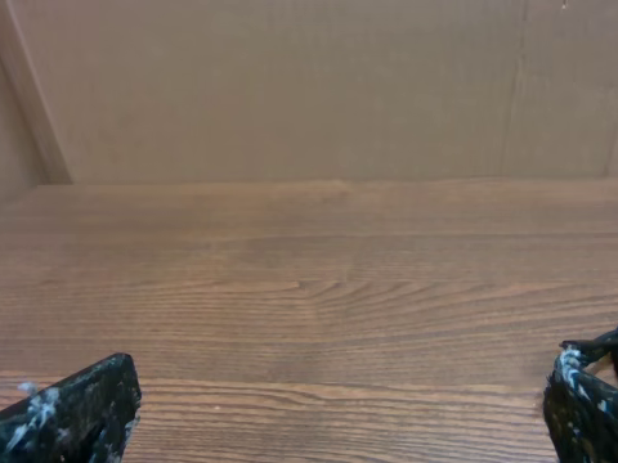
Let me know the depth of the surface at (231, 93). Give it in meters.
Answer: 0.597 meters
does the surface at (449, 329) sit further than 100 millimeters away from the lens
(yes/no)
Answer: yes
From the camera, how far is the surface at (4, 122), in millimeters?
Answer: 674 millimeters
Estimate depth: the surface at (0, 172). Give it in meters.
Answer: 0.671 meters
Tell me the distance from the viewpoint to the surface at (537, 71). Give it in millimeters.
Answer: 513 millimeters
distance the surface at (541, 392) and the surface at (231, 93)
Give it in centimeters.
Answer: 51.9 centimeters
